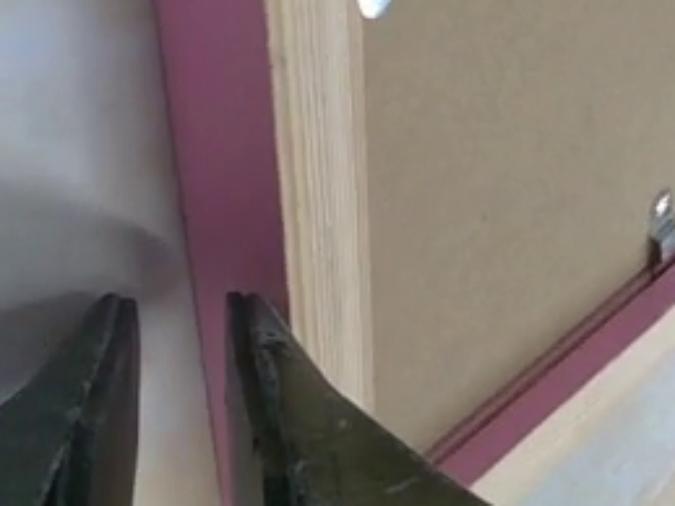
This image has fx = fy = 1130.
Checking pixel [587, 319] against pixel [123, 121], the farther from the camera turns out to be pixel [587, 319].
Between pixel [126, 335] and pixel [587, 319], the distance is 13.5 cm.
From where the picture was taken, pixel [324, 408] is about 10.7 cm away.
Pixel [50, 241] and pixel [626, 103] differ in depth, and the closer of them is pixel [50, 241].
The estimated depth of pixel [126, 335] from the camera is 13.1 cm.
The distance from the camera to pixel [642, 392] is 30.6 cm.
